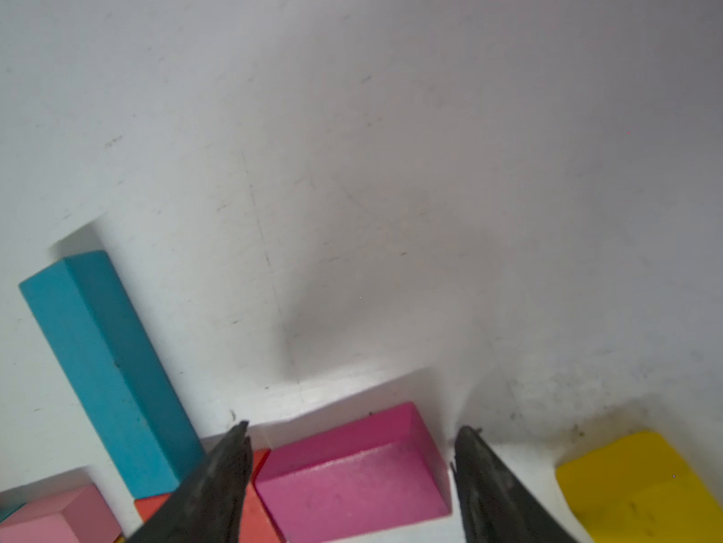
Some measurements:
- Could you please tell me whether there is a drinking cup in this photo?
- No, there isn't.
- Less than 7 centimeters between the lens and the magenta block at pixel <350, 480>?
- no
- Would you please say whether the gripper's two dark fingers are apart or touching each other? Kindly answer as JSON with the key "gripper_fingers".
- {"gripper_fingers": "apart"}
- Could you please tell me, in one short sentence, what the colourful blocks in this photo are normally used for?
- They are normally used for building and stacking in play.
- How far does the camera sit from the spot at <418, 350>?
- approx. 9.7 centimeters
